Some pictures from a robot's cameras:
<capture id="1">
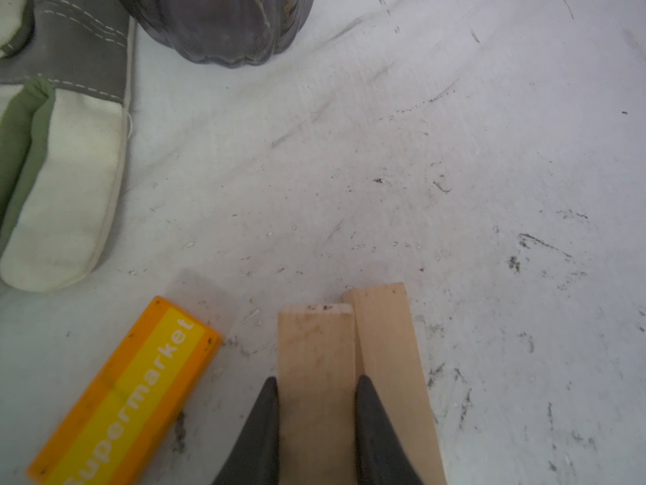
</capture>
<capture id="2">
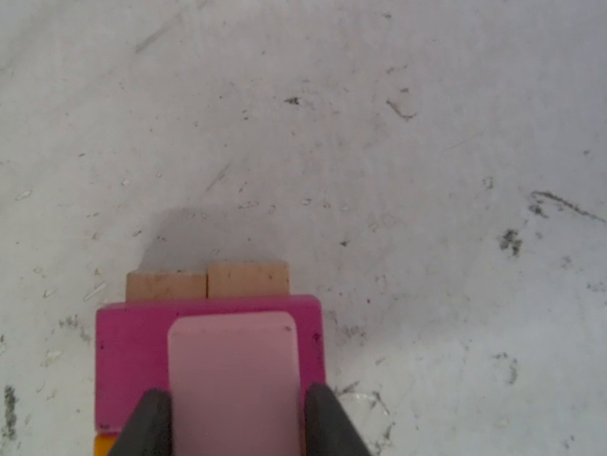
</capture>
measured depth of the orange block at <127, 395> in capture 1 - 0.090 m
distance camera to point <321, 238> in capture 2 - 0.145 m
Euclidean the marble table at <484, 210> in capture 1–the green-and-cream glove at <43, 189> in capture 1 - 0.209 m
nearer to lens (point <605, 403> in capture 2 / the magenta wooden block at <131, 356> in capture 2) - The magenta wooden block at <131, 356> in capture 2
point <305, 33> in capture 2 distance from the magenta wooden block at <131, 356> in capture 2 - 0.113 m
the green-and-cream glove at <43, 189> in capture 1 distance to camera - 0.106 m
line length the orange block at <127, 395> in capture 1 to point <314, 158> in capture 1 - 0.120 m
